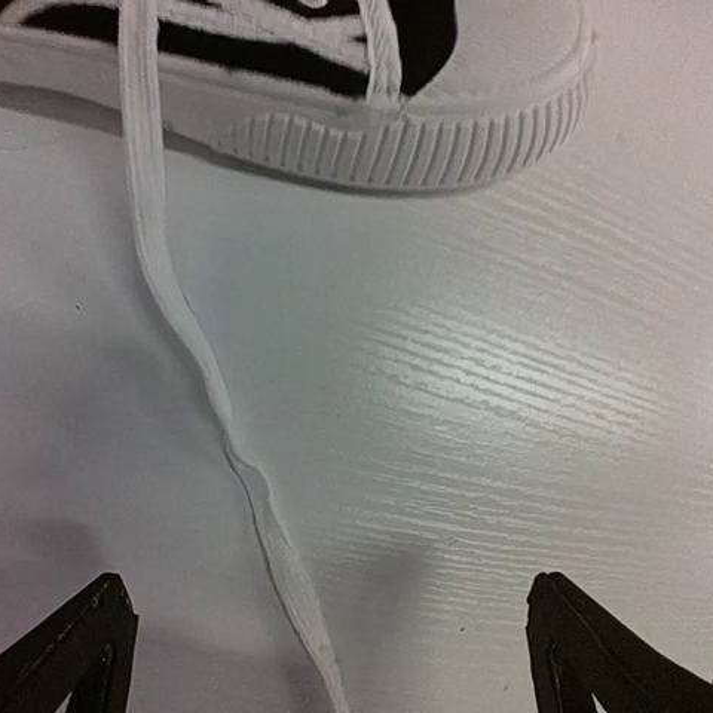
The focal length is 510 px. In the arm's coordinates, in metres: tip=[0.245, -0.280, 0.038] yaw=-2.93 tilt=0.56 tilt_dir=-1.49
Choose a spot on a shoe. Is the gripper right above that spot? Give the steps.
Shoe: pixel (386, 95)
Going straight down, the gripper lands at: (322, 556)
Error right in the image ≈ 0.013 m
Error up in the image ≈ 0.112 m
Image right, in the arm's axes = (cos(yaw), sin(yaw)) = (cos(-2.93), sin(-2.93)) = (-0.978, -0.210)
Image up, in the arm's axes = (-sin(yaw), cos(yaw)) = (0.210, -0.978)
Move = error right * image right + error up * image up = 0.013 * (-0.978, -0.210) + 0.112 * (0.210, -0.978) = (0.011, -0.112) m
New position = tip + move = (0.245, -0.280) + (0.011, -0.112) = (0.256, -0.392) m
Distance to move = sqrt(0.011^2 + (-0.112)^2) = 0.113 m
Lined up (within 0.02 m)? 0.113 >= 0.02, so no
